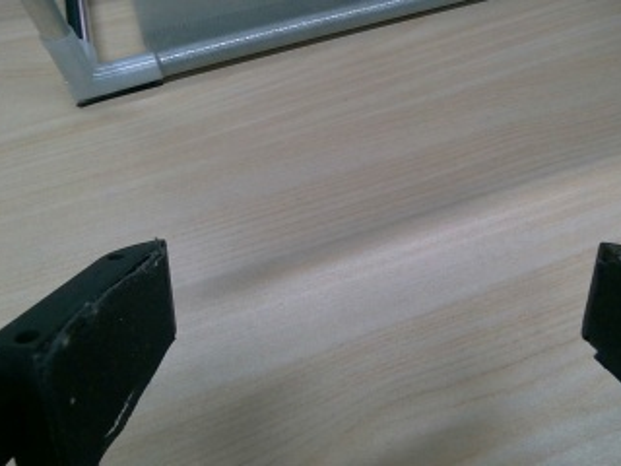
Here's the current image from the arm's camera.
[INFO] the point at (540, 404) distance to camera: 112 mm
[INFO] real distance the point at (488, 86) to the point at (515, 276): 88 mm
[INFO] the point at (554, 346) depth value: 119 mm
